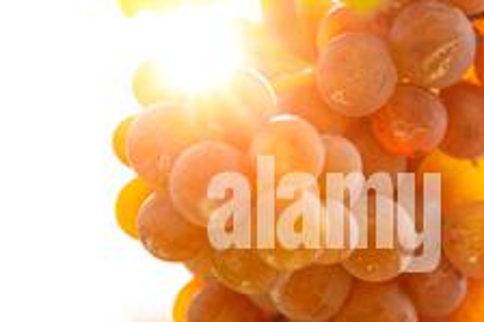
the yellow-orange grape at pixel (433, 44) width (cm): 1.6
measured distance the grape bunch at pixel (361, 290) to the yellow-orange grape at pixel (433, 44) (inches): 2.1
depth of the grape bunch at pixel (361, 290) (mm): 468
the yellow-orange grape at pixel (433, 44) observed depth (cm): 45.0
